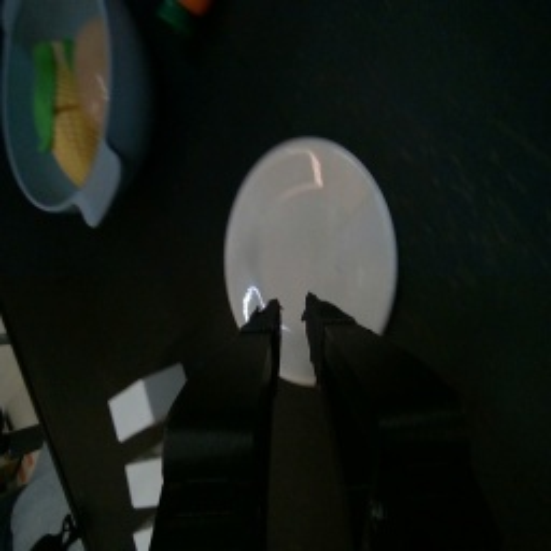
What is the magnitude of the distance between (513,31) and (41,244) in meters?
0.38

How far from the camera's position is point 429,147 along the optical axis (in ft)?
0.53

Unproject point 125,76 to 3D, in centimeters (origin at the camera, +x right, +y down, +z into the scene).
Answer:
(-8.9, -8.7, 19.7)

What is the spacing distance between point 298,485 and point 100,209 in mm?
169

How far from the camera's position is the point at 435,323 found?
0.524 feet

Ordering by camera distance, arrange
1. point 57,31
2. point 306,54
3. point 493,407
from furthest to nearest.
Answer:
point 57,31, point 306,54, point 493,407

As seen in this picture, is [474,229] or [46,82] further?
[46,82]

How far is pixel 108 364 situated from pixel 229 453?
0.25 m

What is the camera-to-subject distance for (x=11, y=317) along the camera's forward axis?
1.162 feet

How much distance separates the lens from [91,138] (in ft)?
0.76

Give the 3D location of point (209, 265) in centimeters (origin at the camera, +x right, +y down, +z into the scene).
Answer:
(-4.5, -0.4, 22.4)

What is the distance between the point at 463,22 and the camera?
15.3cm

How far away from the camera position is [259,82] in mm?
205

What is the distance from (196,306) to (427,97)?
16.5cm

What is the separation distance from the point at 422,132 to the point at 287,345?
109mm

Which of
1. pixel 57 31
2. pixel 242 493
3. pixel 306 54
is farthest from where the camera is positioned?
pixel 57 31

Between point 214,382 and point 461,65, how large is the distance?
0.15 m

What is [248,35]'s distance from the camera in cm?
20.8

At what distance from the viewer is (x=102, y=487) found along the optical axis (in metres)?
0.28

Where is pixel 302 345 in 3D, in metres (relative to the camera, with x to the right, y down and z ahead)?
(0.014, 0.030, 0.191)

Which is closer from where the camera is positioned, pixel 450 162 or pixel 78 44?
pixel 450 162

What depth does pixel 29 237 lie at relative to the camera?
0.34 meters

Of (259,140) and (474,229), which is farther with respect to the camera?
(259,140)
